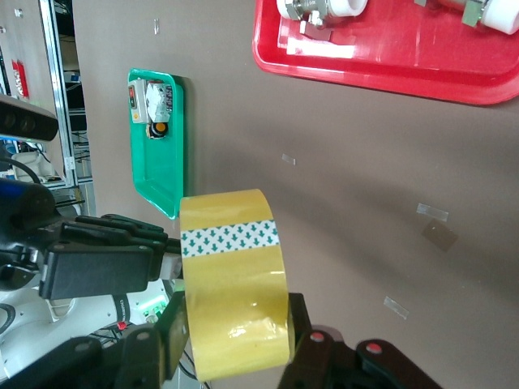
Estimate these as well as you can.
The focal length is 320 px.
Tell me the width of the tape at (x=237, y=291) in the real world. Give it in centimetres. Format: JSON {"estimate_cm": 5.4}
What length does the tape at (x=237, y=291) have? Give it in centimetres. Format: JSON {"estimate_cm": 10.4}
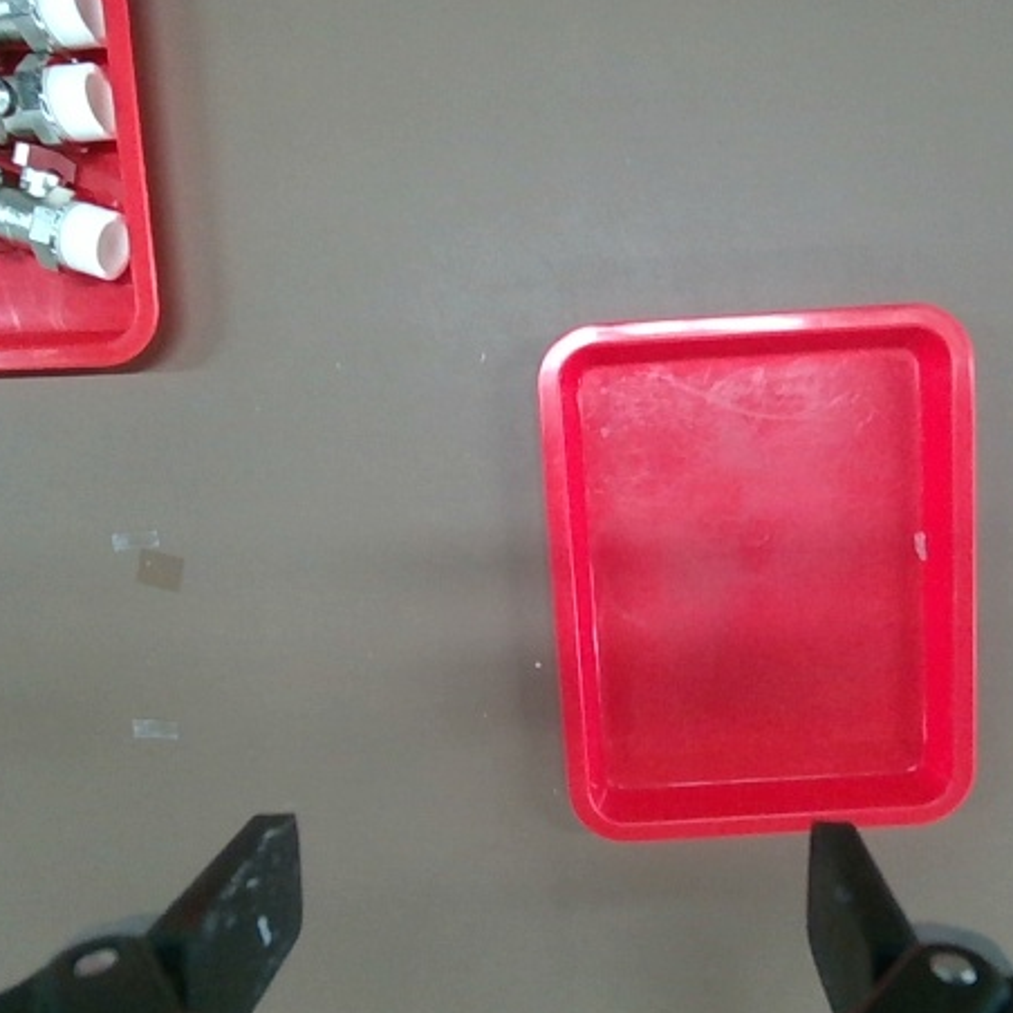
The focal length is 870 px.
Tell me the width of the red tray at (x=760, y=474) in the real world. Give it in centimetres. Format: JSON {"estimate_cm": 26.4}
